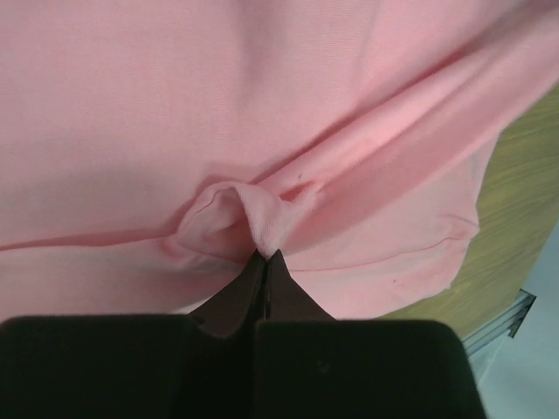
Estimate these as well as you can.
The camera is separated from the surface at (150,182) by 12cm.
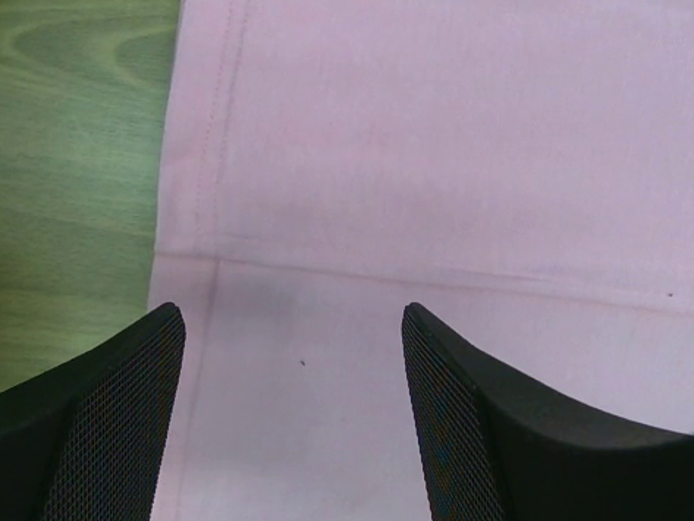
The camera is separated from the surface at (304,242) by 22cm.
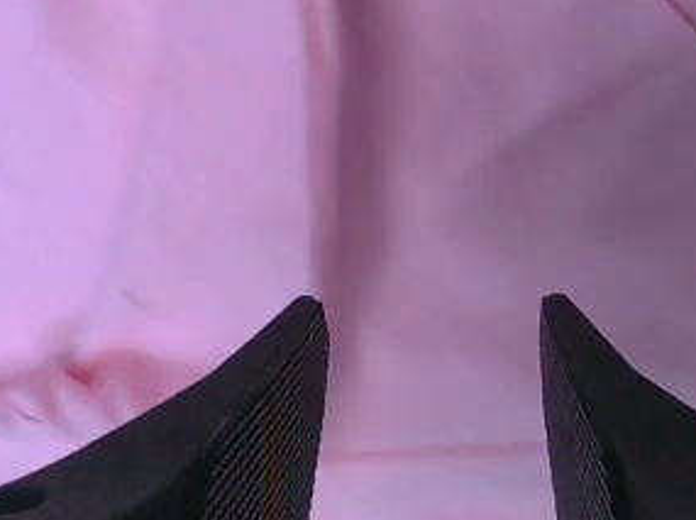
The camera is separated from the surface at (123,443) by 10cm.
